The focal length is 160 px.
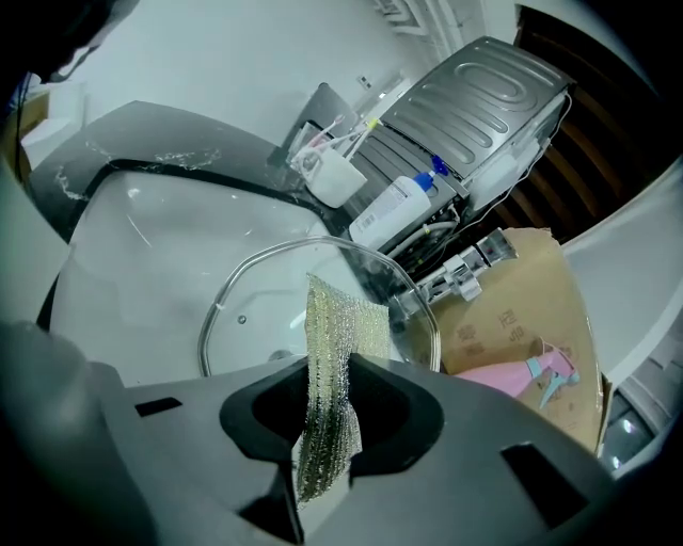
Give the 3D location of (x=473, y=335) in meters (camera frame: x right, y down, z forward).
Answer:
(0.230, 0.109, 0.221)

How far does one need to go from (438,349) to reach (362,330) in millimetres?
155

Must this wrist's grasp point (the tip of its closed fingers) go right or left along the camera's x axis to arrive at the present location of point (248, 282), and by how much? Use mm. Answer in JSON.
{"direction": "left", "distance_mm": 133}

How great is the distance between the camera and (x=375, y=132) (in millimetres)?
570

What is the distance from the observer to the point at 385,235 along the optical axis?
10.18 inches

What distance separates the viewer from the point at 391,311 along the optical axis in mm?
251

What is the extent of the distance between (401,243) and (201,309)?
0.58m

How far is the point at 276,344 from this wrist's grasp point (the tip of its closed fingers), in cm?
17.8

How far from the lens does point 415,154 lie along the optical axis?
0.49m

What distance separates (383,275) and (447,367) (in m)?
0.22

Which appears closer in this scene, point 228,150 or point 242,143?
point 228,150

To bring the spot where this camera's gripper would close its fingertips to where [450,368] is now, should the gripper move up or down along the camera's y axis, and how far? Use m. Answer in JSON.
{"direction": "down", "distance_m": 0.128}

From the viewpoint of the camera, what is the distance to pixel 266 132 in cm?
123.9

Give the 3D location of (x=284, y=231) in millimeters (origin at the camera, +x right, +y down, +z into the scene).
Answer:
(-95, -69, 263)

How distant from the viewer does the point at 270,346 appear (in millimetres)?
232

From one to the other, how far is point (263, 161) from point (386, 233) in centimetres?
25.7

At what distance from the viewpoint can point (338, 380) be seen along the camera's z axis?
0.09m

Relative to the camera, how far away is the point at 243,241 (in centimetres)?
21.4

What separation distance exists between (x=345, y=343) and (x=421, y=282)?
18.6 cm

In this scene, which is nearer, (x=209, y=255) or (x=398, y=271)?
(x=209, y=255)

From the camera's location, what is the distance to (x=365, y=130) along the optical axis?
11.17 inches

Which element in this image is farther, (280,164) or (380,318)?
(280,164)

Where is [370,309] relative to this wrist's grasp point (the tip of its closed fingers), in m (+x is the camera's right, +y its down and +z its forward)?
(0.033, -0.022, 0.024)

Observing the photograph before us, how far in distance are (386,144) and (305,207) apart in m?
0.56

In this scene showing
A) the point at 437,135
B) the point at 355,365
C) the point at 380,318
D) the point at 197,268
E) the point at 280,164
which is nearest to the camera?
the point at 355,365

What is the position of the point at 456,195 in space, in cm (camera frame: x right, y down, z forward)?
(37.8, -25.0, 43.0)

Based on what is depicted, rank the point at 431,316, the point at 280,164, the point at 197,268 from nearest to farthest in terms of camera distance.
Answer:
the point at 197,268 < the point at 431,316 < the point at 280,164
